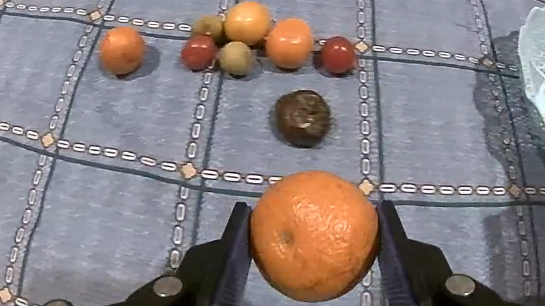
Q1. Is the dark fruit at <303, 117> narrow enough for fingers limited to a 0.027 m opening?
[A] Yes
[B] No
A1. B

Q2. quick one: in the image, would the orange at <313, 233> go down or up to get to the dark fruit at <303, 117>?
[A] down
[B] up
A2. B

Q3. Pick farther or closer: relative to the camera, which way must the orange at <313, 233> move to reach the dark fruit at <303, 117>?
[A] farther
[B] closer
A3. A

